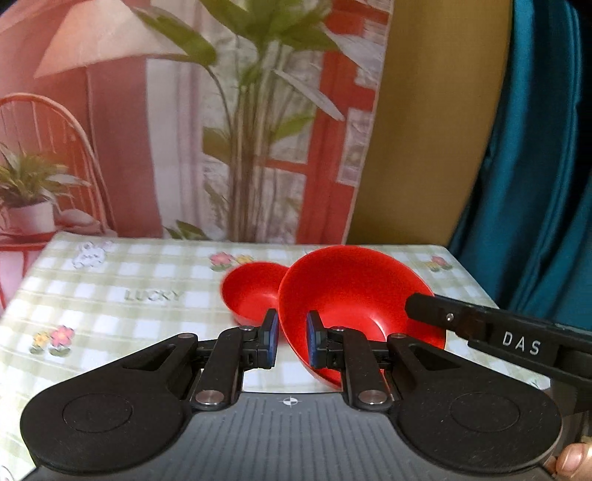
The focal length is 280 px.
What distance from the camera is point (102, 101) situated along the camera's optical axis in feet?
1.073

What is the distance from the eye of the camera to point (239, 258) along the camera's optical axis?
49.2cm

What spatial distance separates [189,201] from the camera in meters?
0.505

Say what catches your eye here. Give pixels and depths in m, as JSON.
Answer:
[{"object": "smaller red bowl", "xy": [252, 292], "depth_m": 0.406}, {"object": "green checked tablecloth", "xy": [111, 296], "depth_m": 0.358}]

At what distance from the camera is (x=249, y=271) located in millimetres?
399

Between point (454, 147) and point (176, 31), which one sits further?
point (454, 147)

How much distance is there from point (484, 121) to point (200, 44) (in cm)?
59.0

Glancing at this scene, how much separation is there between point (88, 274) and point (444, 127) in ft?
2.434

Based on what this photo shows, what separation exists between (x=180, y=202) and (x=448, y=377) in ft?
1.730

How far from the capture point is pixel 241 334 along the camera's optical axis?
0.327ft

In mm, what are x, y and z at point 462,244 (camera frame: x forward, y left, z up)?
(628, -451, 14)

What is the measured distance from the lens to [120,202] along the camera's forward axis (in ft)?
1.551

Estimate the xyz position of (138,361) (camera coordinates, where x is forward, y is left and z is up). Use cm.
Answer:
(7.4, 4.8, -3.6)

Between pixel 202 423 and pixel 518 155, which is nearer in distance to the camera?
pixel 202 423

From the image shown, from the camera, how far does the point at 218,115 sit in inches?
15.96

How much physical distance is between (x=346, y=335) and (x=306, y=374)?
24.6 cm

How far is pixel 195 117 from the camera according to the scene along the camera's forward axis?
39.8cm

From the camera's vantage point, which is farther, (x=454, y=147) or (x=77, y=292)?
(x=454, y=147)
